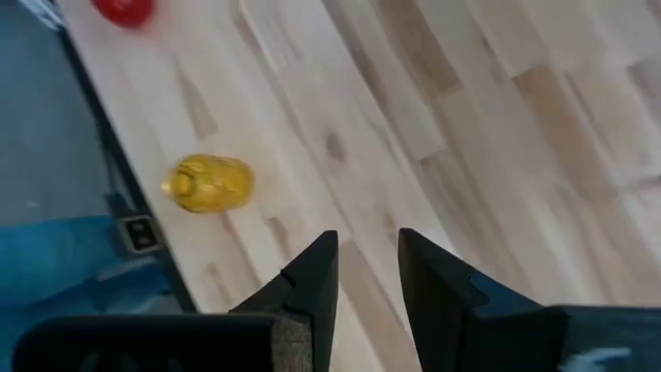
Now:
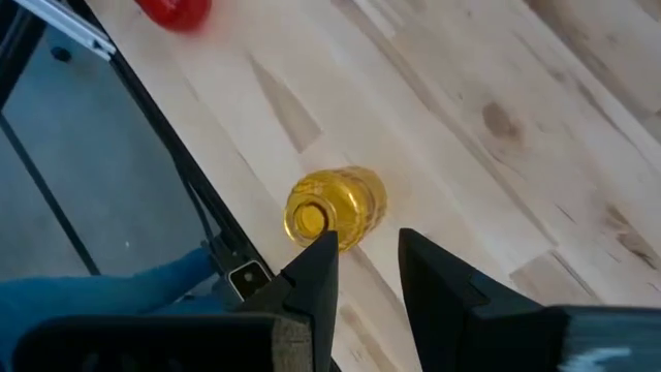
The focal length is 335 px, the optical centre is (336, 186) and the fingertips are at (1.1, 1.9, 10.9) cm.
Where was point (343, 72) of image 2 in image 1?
[240, 88]
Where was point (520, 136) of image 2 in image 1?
[344, 159]
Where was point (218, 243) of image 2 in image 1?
[119, 197]
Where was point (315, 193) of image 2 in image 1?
[191, 167]
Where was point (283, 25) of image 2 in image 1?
[204, 42]
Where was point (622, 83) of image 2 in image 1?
[405, 138]
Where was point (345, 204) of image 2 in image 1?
[211, 180]
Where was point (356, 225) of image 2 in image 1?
[217, 194]
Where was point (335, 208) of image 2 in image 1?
[202, 179]
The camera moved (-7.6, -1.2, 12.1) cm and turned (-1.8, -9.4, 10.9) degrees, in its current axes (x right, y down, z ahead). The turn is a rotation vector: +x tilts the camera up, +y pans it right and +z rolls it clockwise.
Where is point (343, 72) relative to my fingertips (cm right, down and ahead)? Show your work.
Match in image 1: (240, 88)
Lens distortion: small
Corrected for the turn = (240, 88) rotated by (1.8, 9.4, -10.9) degrees = (279, 95)
Shift in x = 279 - 343 = -64 px
Pixels from centre = 279 - 336 = -57 px
Depth = (focal length * move right - pixels from centre * move ahead) / shift = (335 * (-7.6) - (-57) * 12.1) / (-64) = (-2546 - (-689.7)) / (-64) = -1856.3 / (-64) = 29.0 cm
Right of the camera = (x - centre x) * depth / focal length = (343 - 336) * 29.0 / 335 = 0.6 cm
Down from the camera = (y - centre y) * depth / focal length = (72 - 186) * 29.0 / 335 = -9.9 cm
From the fingertips = (right, down, depth) - fingertips = (0.6, -9.9, 29.0) - (1.1, 1.9, 10.9) = (-0.5, -11.8, 18.1) cm
If I closed now, would that point be between the fingertips? no
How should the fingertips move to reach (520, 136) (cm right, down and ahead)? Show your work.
Match in image 1: (344, 159)
Lens distortion: small
Corrected for the turn = (344, 159) rotated by (1.8, 9.4, -10.9) degrees = (393, 142)
Shift in x = 393 - 520 = -127 px
Pixels from centre = 393 - 336 = 57 px
Depth = (focal length * move right - pixels from centre * move ahead) / shift = (335 * (-7.6) - 57 * 12.1) / (-127) = (-2546 - 689.7) / (-127) = -3235.7 / (-127) = 25.5 cm
Right of the camera = (x - centre x) * depth / focal length = (520 - 336) * 25.5 / 335 = 14.0 cm
Down from the camera = (y - centre y) * depth / focal length = (136 - 186) * 25.5 / 335 = -3.8 cm
From the fingertips = (right, down, depth) - fingertips = (14.0, -3.8, 25.5) - (1.1, 1.9, 10.9) = (12.9, -5.7, 14.6) cm
If I closed now, would that point be between the fingertips? no
